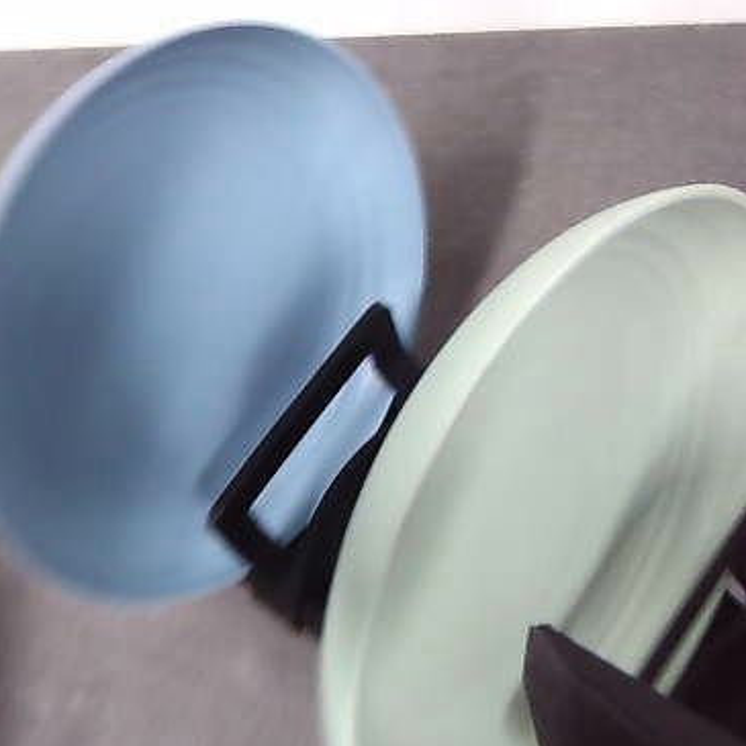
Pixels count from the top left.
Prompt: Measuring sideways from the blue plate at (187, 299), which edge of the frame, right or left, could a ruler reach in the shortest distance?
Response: left

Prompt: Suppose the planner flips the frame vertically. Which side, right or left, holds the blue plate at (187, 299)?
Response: left

